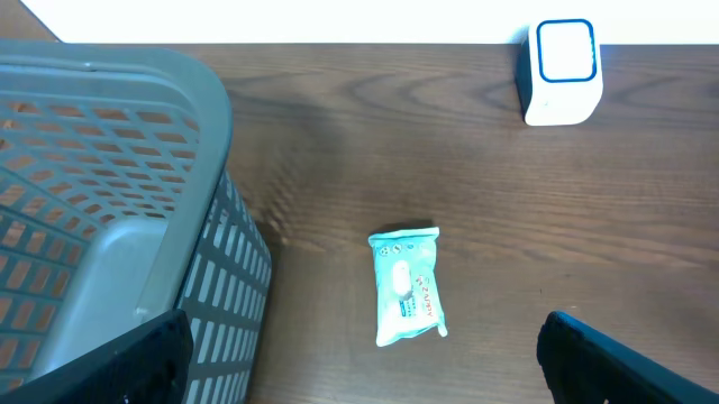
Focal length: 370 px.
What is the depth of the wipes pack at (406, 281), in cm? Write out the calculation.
Real size ≈ 11.9 cm
Edge pixels: (403, 230), (411, 337)
Size in pixels = √((411 − 403)² + (337 − 230)²) = 107 px
Depth = focal length × real size / size in pixels = 370 × 11.9 / 107 = 41.1 cm
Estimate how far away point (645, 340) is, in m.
0.397
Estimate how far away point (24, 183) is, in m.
0.344
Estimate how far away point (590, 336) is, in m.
0.079
